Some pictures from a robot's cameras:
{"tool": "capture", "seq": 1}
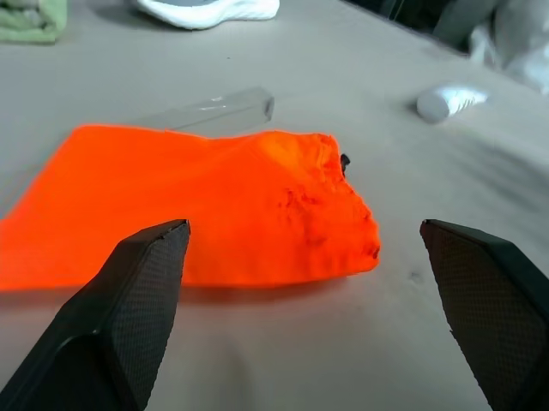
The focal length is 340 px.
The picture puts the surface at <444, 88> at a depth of 40 centimetres.
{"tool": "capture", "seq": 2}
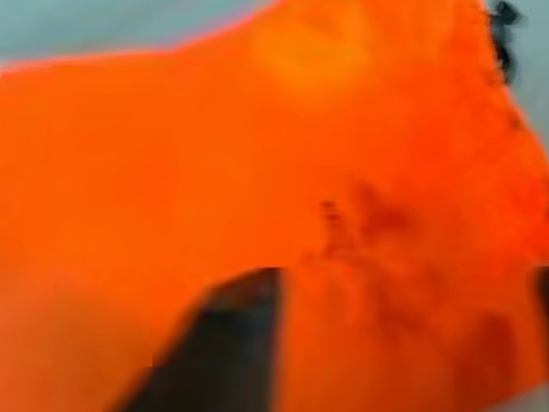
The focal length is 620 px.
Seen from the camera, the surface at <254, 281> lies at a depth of 10 centimetres.
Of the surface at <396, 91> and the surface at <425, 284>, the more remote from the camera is the surface at <396, 91>.
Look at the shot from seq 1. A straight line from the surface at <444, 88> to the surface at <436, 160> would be 13 centimetres long.
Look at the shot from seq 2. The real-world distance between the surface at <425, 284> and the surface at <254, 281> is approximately 4 centimetres.
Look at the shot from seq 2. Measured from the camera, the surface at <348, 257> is 13 centimetres away.
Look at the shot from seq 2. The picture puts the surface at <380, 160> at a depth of 14 centimetres.
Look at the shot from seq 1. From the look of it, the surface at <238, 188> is 19 centimetres from the camera.
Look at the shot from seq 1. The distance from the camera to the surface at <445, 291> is 9 centimetres.
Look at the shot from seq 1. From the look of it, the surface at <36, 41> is 32 centimetres from the camera.
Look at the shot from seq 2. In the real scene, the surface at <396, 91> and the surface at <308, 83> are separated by 2 centimetres, point to point.
